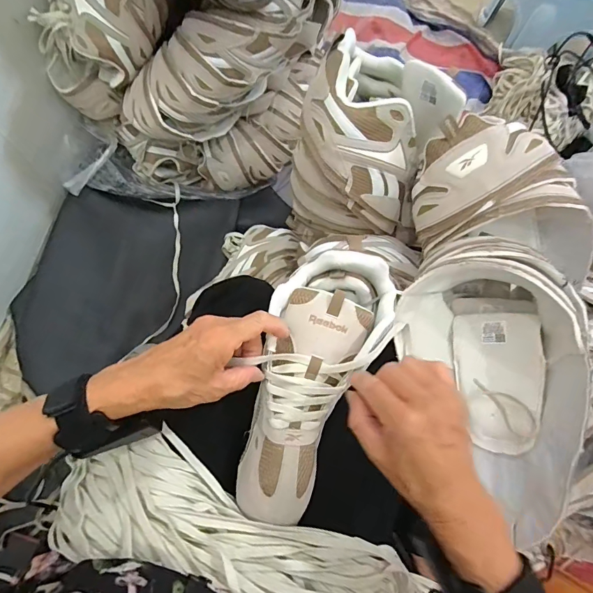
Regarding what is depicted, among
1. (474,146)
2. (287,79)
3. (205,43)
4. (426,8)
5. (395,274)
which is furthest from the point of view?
(426,8)

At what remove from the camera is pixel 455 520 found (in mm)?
258

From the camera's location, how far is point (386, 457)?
0.279 meters

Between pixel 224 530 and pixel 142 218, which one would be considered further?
pixel 142 218

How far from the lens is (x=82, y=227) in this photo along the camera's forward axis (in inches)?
28.31

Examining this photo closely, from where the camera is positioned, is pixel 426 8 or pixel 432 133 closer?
pixel 432 133

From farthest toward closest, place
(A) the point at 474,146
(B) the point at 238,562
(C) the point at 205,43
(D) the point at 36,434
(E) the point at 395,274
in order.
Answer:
(C) the point at 205,43 > (E) the point at 395,274 > (A) the point at 474,146 > (B) the point at 238,562 > (D) the point at 36,434

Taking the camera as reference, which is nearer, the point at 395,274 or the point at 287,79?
the point at 395,274

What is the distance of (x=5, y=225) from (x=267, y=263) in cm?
46.7

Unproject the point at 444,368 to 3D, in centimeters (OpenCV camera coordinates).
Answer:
(12.0, 5.8, 31.7)

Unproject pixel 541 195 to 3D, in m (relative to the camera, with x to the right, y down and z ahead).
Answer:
(0.266, -0.110, 0.427)

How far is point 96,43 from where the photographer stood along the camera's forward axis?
0.577m

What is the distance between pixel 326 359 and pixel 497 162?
283mm

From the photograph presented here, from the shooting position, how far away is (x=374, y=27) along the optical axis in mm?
960

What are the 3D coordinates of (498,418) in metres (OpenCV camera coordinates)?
(0.208, 0.126, 0.404)

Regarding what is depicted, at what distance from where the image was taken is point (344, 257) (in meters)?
0.405

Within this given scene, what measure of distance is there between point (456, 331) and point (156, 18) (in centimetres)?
63.5

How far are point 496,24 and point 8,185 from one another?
1.197 meters

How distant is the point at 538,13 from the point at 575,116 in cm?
23.6

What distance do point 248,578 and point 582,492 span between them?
1.514 ft

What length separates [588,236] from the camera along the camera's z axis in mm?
467

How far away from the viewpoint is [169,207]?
75.1 centimetres

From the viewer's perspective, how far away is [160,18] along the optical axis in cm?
61.3
